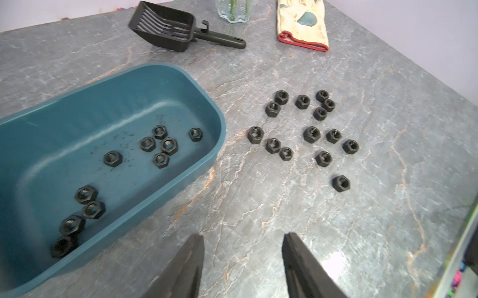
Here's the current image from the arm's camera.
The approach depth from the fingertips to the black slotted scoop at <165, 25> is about 15.0 in.
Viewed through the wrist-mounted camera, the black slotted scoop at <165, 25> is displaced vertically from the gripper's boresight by 5.7 in up.
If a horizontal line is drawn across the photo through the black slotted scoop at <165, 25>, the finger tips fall below it.
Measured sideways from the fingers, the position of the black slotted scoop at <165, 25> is 6.5 in left.
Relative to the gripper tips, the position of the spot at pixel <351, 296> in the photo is lower.
